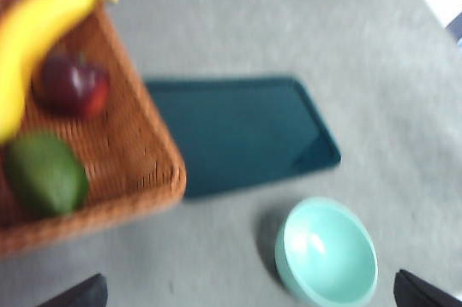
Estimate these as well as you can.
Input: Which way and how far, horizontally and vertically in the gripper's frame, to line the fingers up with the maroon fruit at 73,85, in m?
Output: left: 0.158 meters and up: 0.036 meters
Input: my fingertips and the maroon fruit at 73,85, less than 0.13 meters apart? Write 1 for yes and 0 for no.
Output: 0
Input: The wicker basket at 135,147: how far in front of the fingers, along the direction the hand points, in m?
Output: 0.264 meters
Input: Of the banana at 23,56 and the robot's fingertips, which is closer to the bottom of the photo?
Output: the robot's fingertips
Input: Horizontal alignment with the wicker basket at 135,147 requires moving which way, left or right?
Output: left
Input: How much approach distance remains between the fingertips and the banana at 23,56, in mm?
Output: 265 millimeters
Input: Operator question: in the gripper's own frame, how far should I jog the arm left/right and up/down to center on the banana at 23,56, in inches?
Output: left: 8.1 inches and up: 2.4 inches
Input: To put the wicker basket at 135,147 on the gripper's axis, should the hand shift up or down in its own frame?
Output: down
